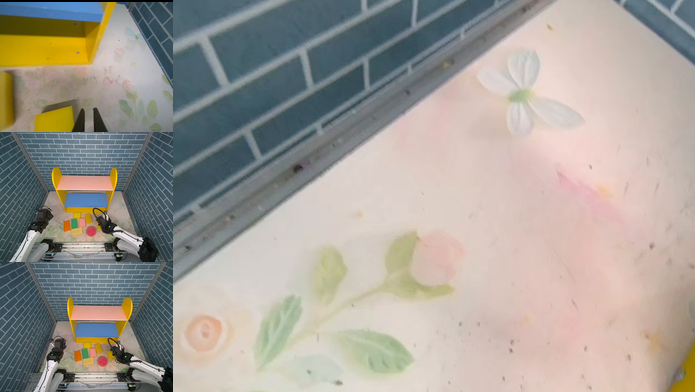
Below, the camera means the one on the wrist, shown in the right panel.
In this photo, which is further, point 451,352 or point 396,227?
point 396,227

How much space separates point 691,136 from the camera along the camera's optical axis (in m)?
0.395

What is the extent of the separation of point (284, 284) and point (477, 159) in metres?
0.186

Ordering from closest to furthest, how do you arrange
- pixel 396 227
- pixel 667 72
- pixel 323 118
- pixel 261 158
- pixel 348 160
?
pixel 396 227 < pixel 348 160 < pixel 261 158 < pixel 323 118 < pixel 667 72

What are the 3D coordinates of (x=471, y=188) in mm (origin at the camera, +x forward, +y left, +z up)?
(334, -34, 4)

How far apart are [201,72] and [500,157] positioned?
0.231 metres

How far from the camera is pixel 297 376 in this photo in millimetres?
248

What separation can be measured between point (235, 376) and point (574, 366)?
0.236 meters

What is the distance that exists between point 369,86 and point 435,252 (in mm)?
203

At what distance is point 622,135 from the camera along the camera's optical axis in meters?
0.384

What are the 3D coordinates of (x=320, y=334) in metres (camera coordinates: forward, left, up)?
(0.262, 0.077, -0.091)

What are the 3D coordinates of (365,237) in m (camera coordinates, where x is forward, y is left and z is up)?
(0.301, 0.053, -0.033)

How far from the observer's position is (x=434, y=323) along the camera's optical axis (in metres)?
0.272

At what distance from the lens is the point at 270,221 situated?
302 mm

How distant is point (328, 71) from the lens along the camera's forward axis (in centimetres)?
36.5

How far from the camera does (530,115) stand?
0.385m

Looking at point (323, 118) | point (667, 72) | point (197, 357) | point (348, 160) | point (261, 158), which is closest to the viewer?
point (197, 357)

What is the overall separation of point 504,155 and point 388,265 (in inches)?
5.88

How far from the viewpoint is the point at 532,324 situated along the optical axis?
27.7 centimetres

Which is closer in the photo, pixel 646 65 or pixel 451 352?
pixel 451 352

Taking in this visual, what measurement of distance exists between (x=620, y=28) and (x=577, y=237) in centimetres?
29.6

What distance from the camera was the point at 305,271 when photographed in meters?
0.284

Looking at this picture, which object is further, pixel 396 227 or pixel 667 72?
pixel 667 72
